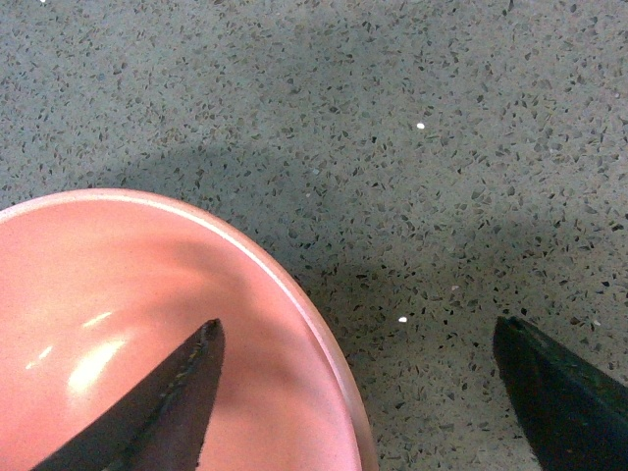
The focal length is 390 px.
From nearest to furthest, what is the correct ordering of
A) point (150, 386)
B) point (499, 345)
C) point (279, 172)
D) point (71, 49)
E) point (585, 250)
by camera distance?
point (150, 386)
point (499, 345)
point (585, 250)
point (279, 172)
point (71, 49)

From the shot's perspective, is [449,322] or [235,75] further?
[235,75]

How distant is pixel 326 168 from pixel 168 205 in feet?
0.229

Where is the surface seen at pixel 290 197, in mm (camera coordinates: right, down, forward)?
(-9, -16, 146)

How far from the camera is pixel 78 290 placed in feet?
0.408

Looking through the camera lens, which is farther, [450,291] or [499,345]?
[450,291]

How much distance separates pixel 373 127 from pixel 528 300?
0.262ft

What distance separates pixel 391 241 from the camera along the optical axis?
13.6 cm

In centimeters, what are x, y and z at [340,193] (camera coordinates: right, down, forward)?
(0.9, -1.7, 14.3)

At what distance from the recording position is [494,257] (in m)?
0.129

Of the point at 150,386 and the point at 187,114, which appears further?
the point at 187,114

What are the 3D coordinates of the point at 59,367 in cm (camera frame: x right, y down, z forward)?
(-8.6, 4.3, 13.1)

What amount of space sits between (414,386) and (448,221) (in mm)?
56

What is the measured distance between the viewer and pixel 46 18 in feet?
0.620

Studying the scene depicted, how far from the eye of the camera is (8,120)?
18.1 cm

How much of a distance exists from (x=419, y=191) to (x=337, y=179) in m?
0.030

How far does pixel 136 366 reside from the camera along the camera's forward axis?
13.6cm

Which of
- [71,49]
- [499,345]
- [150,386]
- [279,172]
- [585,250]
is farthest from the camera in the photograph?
[71,49]

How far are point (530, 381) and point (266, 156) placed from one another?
11.3cm

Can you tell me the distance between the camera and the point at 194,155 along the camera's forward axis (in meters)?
0.158

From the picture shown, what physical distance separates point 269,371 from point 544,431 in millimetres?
78

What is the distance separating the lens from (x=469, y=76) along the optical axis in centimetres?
14.2

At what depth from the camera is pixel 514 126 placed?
0.135m
